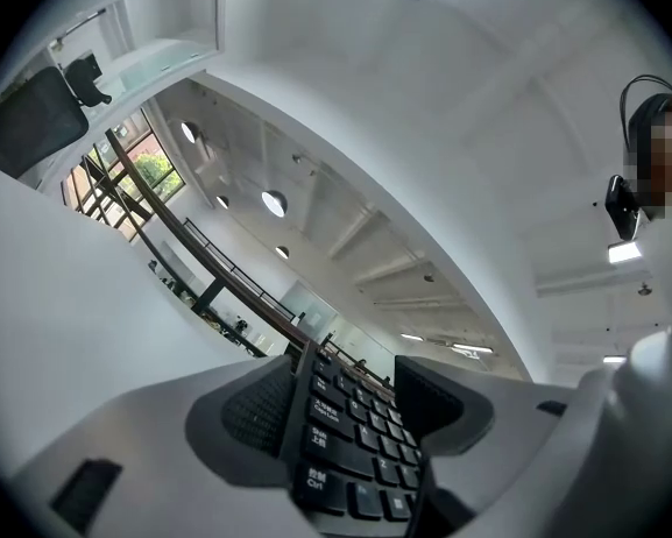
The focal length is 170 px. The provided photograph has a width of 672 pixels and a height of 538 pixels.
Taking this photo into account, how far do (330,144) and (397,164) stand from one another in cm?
58.9

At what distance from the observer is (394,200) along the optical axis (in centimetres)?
126.9

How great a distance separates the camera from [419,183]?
1358 millimetres

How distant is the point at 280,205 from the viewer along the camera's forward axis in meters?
2.703

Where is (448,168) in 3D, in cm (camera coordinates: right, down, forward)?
(112.3, -102.9, 144.6)

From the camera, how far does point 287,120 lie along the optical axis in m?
1.195

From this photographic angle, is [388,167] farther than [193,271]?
No

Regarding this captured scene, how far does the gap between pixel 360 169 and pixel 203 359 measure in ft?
4.730

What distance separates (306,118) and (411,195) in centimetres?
106.7

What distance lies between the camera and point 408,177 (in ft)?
4.376

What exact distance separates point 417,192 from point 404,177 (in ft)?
0.546

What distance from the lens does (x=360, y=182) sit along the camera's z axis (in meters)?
1.322

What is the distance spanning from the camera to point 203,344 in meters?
0.558

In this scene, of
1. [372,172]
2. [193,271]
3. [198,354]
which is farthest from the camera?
[193,271]

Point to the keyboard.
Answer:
[353,451]

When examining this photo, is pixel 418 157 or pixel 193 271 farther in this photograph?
pixel 193 271

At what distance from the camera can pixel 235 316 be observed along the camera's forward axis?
567.6cm

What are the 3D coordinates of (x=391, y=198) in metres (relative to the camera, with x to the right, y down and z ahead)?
(0.425, -0.546, 1.265)
